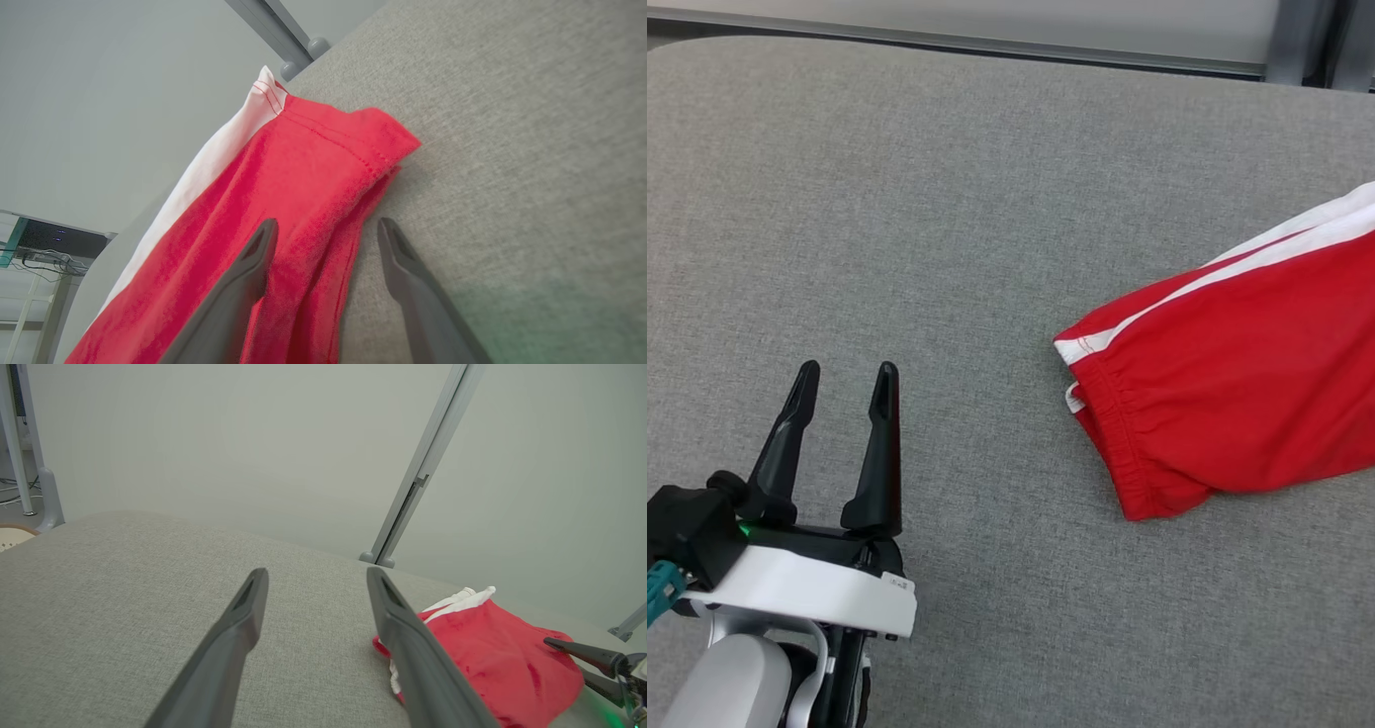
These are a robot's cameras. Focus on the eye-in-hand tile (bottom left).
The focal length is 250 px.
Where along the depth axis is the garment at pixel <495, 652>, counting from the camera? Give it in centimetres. Approximately 25.1cm
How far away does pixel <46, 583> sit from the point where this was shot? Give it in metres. Approximately 0.221m
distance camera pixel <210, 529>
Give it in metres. Approximately 0.396m
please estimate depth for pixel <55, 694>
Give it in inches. Approximately 5.9in
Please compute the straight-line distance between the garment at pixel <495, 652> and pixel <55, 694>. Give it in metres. Approximately 0.365m
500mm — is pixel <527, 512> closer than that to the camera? No
